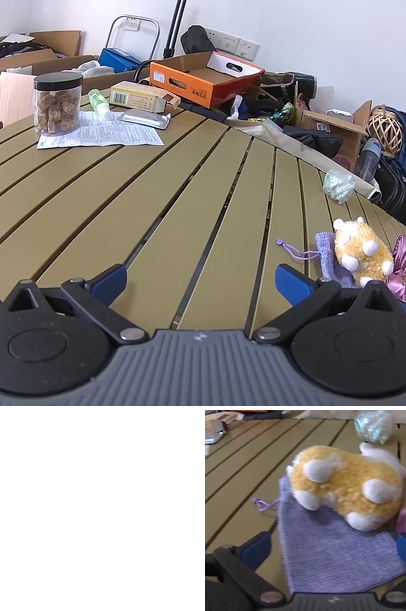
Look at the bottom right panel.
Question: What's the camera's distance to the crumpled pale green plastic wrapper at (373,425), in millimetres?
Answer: I'd estimate 344 mm.

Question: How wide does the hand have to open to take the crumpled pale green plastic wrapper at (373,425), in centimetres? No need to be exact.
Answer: Looks like 7 cm.

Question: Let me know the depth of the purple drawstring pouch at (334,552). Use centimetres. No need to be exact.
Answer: Estimated at 17 cm.

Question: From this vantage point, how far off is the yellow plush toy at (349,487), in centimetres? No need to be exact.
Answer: Around 18 cm.

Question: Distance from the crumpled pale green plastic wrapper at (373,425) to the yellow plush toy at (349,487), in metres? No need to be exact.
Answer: Close to 0.20 m.

